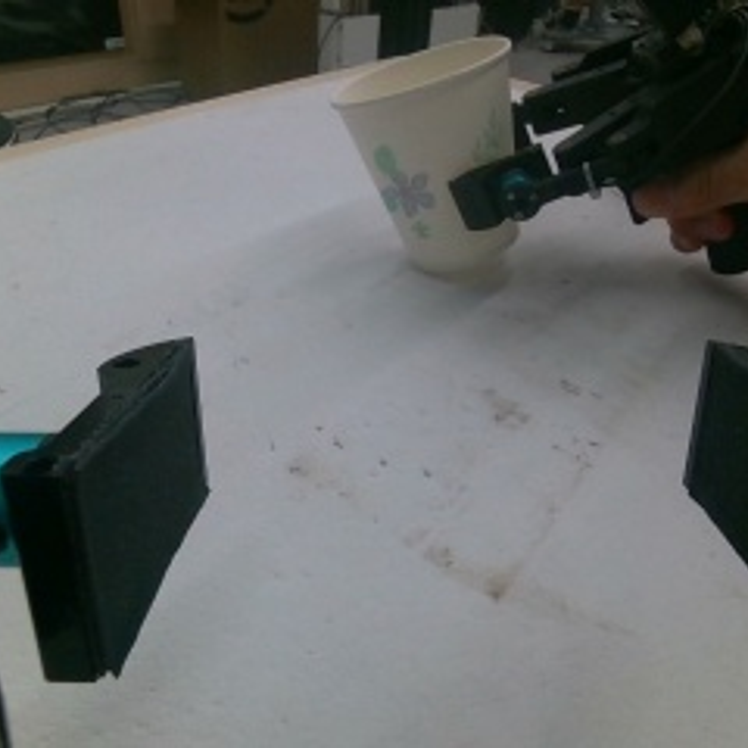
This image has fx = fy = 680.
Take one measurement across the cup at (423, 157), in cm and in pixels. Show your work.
Real size ~ 10.4 cm
Opposite edges: (420, 53), (427, 271)
Apparent size = sqrt((427 - 420)**2 + (271 - 53)**2) = 218 px
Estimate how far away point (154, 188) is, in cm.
37.2
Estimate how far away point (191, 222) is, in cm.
34.0
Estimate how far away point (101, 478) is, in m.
0.073
